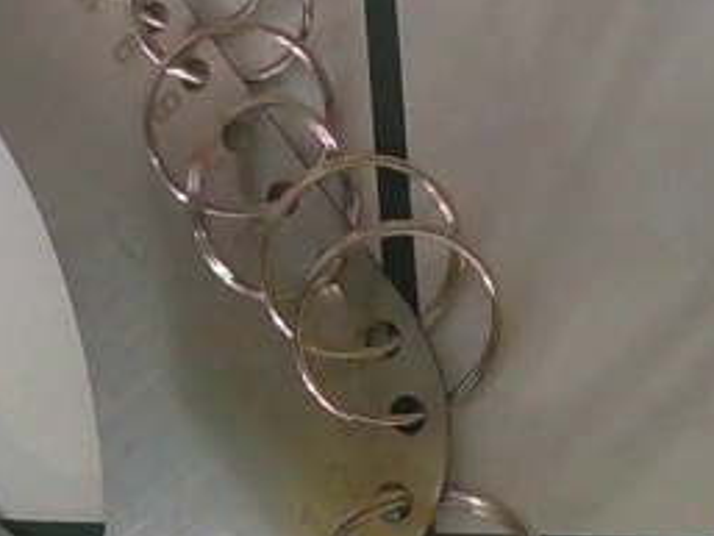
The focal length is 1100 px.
- spatial distance the surface at (701, 492) to the surface at (134, 509): 67 millimeters.
- spatial distance the surface at (154, 456) to the surface at (323, 470): 23 millimeters.
- spatial distance the surface at (245, 456) to the surface at (215, 184): 33 millimeters.
- lens-to-surface at (134, 509) distance: 138 millimeters.
- closer to camera (the surface at (154, 456) vs the surface at (701, 492)): The surface at (701, 492).
- camera depth of the surface at (215, 184): 134 millimeters.
- the surface at (445, 168) camera range: 125 millimeters.
- the surface at (245, 456) depth (from camera): 132 millimeters.
